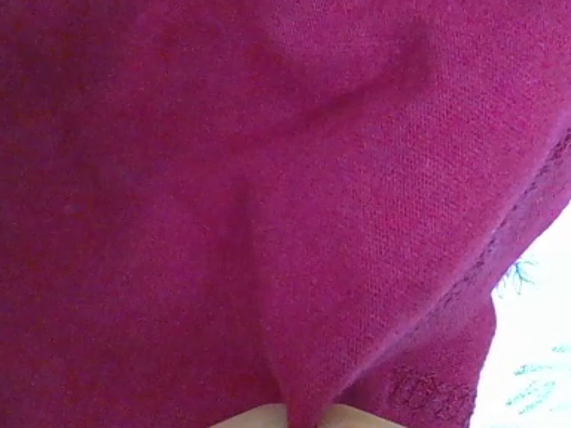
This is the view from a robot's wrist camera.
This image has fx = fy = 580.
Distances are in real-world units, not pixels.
The distance separating the spot at x=269, y=247 and the spot at x=414, y=237 is roughly 27 mm.
The distance from the camera to the spot at x=34, y=254 is 130 mm.
The spot at x=365, y=349 lies at roughly 98 mm from the camera.
The camera depth at the spot at x=95, y=223 is 128 mm.
The z-distance from the camera to the spot at x=269, y=247 is 111 mm.
